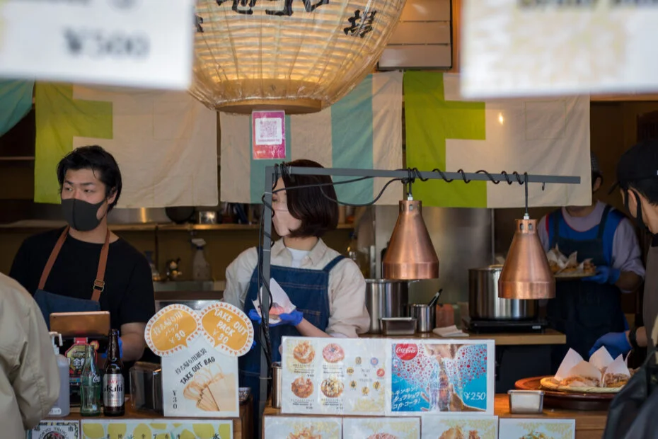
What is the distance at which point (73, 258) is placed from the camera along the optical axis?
11.6 ft

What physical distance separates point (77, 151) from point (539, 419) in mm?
2181

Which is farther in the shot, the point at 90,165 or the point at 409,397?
the point at 90,165

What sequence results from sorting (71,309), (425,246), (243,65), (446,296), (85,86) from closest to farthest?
(243,65) < (425,246) < (71,309) < (85,86) < (446,296)

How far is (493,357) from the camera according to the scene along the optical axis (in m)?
2.75

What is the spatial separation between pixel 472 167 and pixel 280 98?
9.16 ft

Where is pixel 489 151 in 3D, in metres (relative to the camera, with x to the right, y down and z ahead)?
(1.00, -0.43, 5.07)

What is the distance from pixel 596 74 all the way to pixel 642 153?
18.5 inches

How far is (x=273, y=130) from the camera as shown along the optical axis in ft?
10.2

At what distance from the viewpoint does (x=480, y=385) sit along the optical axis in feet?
9.00

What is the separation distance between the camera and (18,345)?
85.7 inches

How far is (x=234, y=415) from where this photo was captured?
108 inches

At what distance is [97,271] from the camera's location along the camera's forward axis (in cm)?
352

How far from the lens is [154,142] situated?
4.97 m

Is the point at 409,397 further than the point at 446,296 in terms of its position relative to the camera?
No

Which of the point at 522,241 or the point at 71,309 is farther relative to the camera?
the point at 71,309

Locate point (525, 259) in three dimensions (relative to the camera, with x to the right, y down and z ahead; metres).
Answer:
(0.69, 0.14, 2.83)

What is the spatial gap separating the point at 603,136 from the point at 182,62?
5624 mm

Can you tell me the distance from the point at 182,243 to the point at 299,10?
5.81m

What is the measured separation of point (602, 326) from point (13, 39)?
3.85 meters

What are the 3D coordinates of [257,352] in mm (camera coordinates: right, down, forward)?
(-295, 550, 3357)

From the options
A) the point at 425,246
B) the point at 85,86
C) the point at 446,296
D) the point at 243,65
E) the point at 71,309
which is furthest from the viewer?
the point at 446,296

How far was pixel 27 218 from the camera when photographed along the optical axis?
755cm
